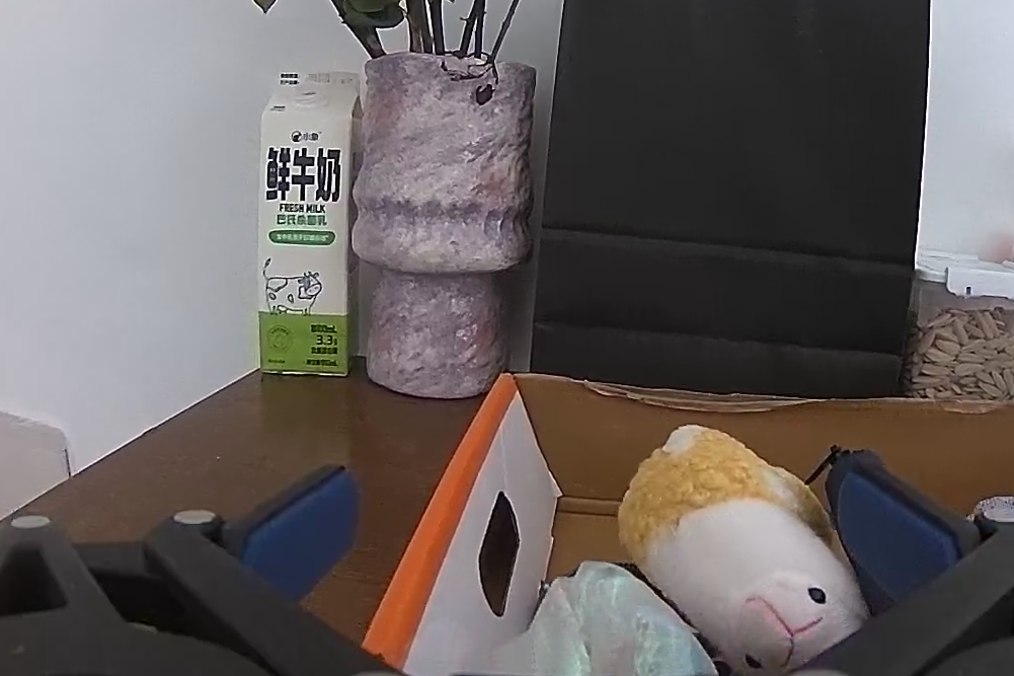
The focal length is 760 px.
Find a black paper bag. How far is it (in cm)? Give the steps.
Location: (737, 120)
Endpoints: (553, 108), (923, 138)
Apparent size = √((923 - 553)² + (138 - 108)²) = 371 px
Actual size ≈ 24.9 cm
Depth = focal length × actual size / apparent size = 760 × 24.9 / 371 = 51.0 cm
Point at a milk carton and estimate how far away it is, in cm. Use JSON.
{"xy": [304, 212], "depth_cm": 53.4}
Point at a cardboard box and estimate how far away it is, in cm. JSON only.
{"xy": [546, 454], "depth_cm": 36.9}
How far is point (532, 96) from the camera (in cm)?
53.4
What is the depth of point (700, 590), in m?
0.218
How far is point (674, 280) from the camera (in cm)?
50.3
